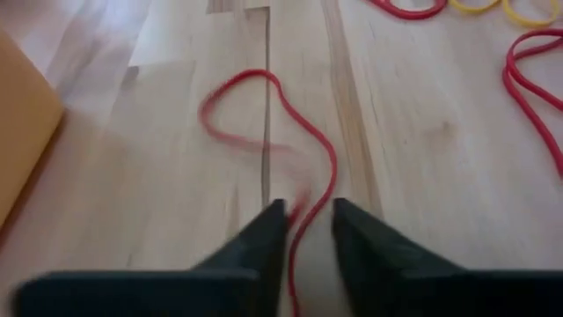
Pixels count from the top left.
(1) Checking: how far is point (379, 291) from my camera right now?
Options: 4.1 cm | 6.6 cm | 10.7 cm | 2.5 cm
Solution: 6.6 cm
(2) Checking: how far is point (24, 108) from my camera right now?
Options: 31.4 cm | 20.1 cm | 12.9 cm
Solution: 12.9 cm
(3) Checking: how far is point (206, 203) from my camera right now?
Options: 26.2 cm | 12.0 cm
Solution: 12.0 cm
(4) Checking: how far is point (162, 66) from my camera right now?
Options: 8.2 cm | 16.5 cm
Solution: 16.5 cm
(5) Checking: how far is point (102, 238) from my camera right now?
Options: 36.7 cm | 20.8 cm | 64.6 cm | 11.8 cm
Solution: 11.8 cm
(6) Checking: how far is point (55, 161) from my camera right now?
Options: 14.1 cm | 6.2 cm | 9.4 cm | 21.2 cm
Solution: 14.1 cm
